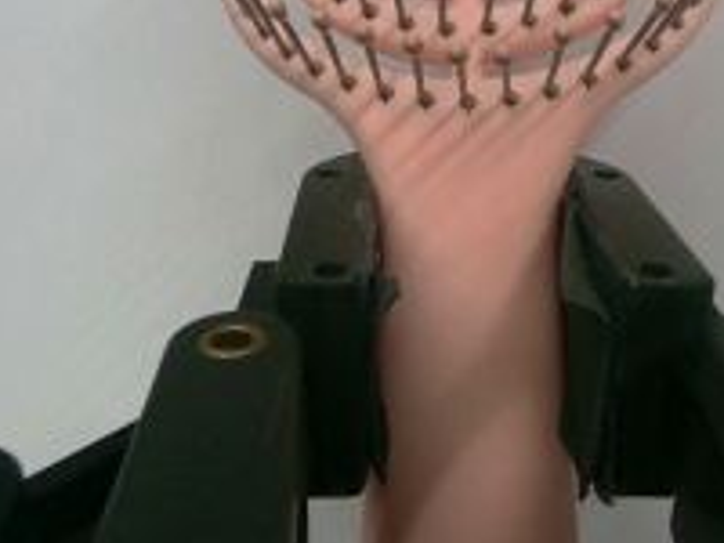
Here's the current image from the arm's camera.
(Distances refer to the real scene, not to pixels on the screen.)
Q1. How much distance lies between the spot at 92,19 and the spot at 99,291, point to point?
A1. 2.8 in

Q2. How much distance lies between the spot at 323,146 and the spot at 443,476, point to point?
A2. 3.4 in

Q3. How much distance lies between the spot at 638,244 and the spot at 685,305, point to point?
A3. 0.4 in

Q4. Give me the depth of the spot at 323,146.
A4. 6.3 in

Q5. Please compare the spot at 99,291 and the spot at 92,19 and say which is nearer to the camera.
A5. The spot at 99,291

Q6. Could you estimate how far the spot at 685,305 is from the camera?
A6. 3.0 in

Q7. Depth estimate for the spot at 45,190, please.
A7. 6.8 in

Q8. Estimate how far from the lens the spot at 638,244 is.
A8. 3.2 in

